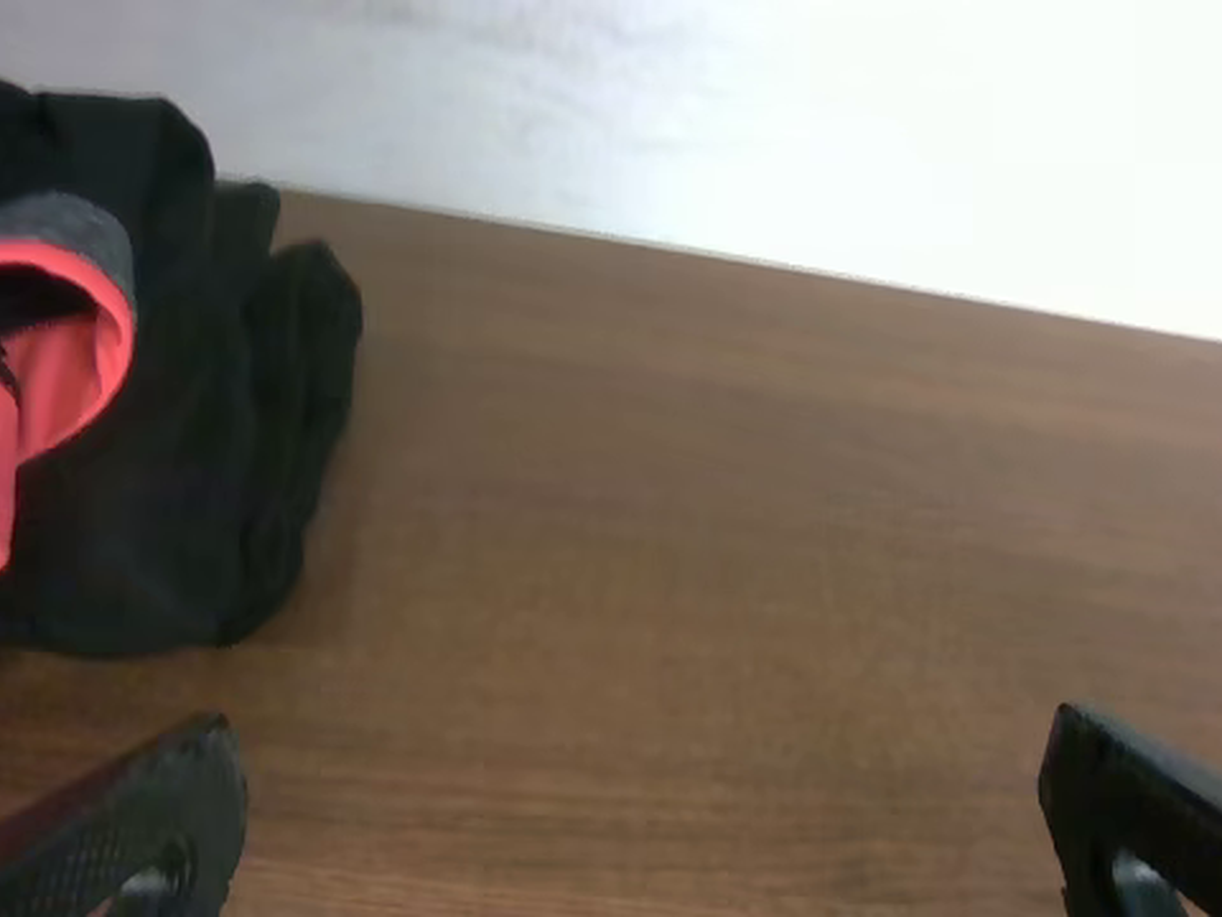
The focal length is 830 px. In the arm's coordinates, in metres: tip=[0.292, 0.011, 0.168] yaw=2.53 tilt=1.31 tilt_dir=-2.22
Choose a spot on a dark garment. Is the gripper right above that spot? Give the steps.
Dark garment: pixel (169, 497)
Where the gripper would land: below the image
Error right in the image ≈ -0.137 m
Error up in the image ≈ 0.137 m
Image right, in the arm's axes = (cos(yaw), sin(yaw)) = (cos(2.53), sin(2.53)) = (-0.819, 0.574)
Image up, in the arm's axes = (-sin(yaw), cos(yaw)) = (-0.574, -0.819)
Move = error right * image right + error up * image up = -0.137 * (-0.819, 0.574) + 0.137 * (-0.574, -0.819) = (0.034, -0.191) m
New position = tip + move = (0.292, 0.011) + (0.034, -0.191) = (0.326, -0.180) m
Length of the move = sqrt(0.034^2 + (-0.191)^2) = 0.194 m
Lined up (within 0.02 m)? 0.194 >= 0.02, so no
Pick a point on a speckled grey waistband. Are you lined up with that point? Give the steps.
Speckled grey waistband: pixel (49, 217)
Where the gripper would land: below the image
Error right in the image ≈ -0.176 m
Error up in the image ≈ 0.181 m
Image right, in the arm's axes = (cos(yaw), sin(yaw)) = (cos(2.53), sin(2.53)) = (-0.819, 0.574)
Image up, in the arm's axes = (-sin(yaw), cos(yaw)) = (-0.574, -0.819)
Move = error right * image right + error up * image up = -0.176 * (-0.819, 0.574) + 0.181 * (-0.574, -0.819) = (0.040, -0.249) m
New position = tip + move = (0.292, 0.011) + (0.040, -0.249) = (0.332, -0.238) m
Length of the move = sqrt(0.040^2 + (-0.249)^2) = 0.252 m
Lined up (within 0.02 m)? 0.252 >= 0.02, so no
